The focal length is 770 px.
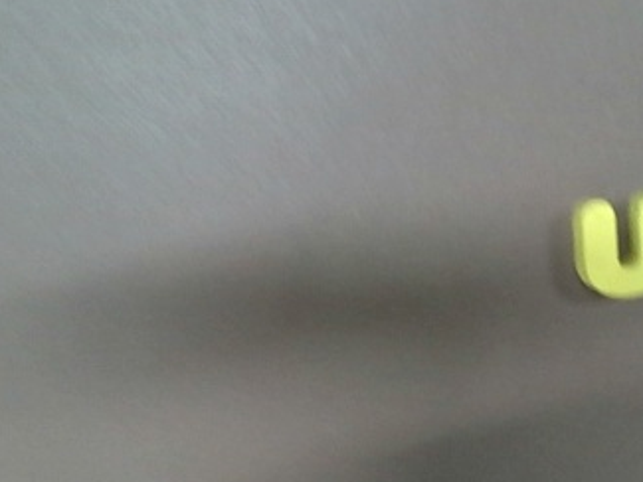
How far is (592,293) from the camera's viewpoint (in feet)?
0.62

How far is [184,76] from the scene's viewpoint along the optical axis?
0.597 feet

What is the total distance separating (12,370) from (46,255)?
2.9 centimetres

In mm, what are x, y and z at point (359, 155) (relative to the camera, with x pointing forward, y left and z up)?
(185, -9, 20)

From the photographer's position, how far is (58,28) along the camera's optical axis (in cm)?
18.0

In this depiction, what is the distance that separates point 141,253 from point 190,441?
1.90 inches

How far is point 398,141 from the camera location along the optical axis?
185mm

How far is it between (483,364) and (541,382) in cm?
1.6

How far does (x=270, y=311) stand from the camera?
0.19 meters

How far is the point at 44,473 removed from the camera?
0.19 meters

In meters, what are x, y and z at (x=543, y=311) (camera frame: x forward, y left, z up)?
(0.190, -0.056, -0.018)

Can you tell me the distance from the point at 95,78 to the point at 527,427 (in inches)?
5.33

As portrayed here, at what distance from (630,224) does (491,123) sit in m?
0.04

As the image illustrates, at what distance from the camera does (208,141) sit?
18.3cm

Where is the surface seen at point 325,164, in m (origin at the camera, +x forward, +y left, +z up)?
(0.185, -0.001, 0.018)

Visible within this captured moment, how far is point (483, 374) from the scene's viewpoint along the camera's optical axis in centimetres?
19.2

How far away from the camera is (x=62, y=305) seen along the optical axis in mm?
186
